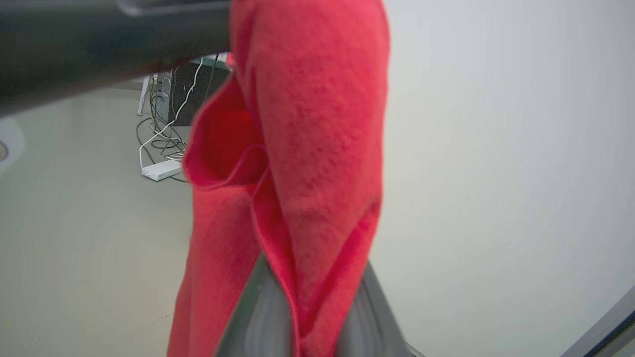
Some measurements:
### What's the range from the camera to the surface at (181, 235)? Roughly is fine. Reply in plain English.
Estimated at 87 cm.

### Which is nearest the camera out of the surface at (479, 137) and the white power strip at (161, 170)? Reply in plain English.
The closer one is the surface at (479, 137).

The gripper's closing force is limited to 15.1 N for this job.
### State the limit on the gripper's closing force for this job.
The closing force is limited to 15.1 N.

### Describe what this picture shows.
A red cloth hangs close to the camera in front of a dark bar, with a pale floor, tangled cables and a white power strip behind it and a plain pale surface to the right.

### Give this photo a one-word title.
Cloth

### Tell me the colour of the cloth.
The cloth is red.

